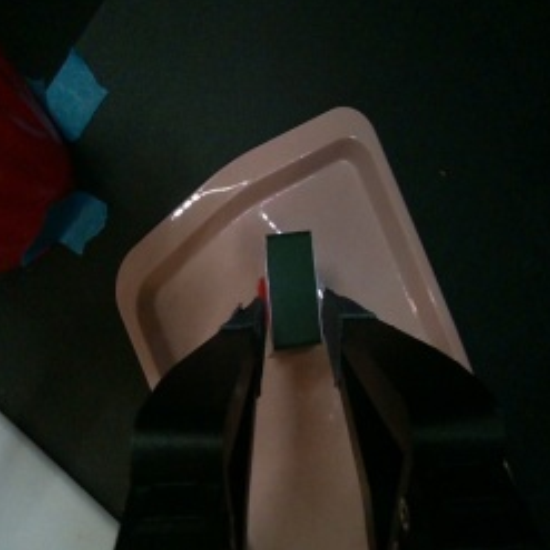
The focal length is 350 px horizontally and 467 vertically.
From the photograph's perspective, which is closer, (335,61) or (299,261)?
(299,261)

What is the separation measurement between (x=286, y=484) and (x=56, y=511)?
11.5 cm

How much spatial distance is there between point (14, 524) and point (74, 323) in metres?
0.08

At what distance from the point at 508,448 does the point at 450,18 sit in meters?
0.19

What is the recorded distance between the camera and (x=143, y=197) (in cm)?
18.0

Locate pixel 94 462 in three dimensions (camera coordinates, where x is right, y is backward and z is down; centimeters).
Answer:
(-9.2, -17.7, 7.1)

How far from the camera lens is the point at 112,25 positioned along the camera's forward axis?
0.18m

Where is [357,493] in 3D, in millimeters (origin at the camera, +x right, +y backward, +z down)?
(45, -187, 89)

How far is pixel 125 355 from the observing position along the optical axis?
0.587 ft

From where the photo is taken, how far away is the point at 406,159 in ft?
0.63

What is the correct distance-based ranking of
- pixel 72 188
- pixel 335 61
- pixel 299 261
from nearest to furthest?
pixel 299 261 → pixel 72 188 → pixel 335 61

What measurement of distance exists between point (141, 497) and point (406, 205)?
6.71 inches

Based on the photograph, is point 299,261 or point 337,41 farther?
point 337,41

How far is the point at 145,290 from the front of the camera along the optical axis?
0.17m

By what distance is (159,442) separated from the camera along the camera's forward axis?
0.232 feet

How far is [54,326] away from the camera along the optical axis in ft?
0.58

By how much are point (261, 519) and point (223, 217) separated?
0.397 feet

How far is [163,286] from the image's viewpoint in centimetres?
17.9

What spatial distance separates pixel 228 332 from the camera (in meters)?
0.11

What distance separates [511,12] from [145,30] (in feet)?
0.68

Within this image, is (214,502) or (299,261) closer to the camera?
(214,502)

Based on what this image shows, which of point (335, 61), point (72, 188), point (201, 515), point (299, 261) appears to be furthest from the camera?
point (335, 61)

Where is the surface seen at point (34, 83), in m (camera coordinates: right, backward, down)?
(-0.122, -0.175, -0.073)
